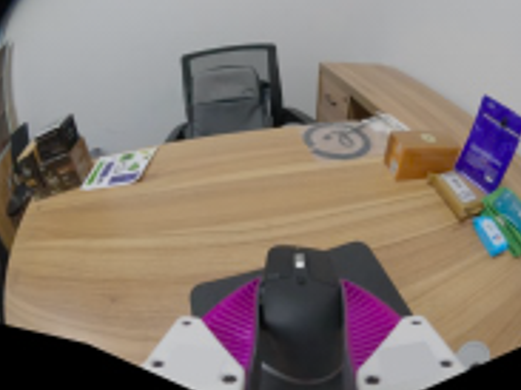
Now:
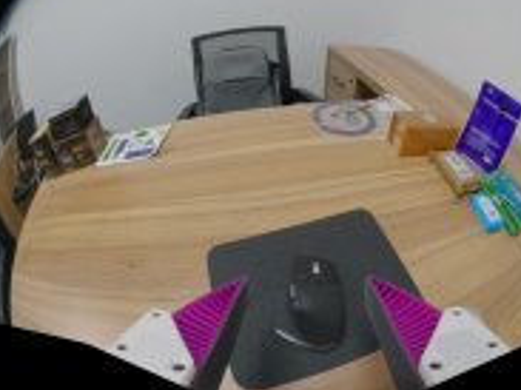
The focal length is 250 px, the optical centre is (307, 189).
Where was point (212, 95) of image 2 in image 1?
[201, 115]
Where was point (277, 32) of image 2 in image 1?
[268, 50]
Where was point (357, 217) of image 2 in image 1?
[352, 251]
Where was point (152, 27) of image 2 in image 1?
[143, 43]
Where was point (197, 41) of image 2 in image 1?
[187, 59]
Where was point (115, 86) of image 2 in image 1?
[107, 104]
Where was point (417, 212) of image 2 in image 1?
[417, 241]
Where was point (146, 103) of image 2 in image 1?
[138, 123]
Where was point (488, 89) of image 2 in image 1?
[488, 104]
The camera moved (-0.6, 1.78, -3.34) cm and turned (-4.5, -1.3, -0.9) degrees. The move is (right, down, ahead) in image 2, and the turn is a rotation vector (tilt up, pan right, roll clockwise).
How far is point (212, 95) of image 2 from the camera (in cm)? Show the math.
In image 1: (201, 115)
Lens distortion: too large to triangulate
Estimated depth ≈ 86.2 cm
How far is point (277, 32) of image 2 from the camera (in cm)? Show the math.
In image 1: (268, 50)
Lens distortion: too large to triangulate
Estimated depth ≈ 96.0 cm
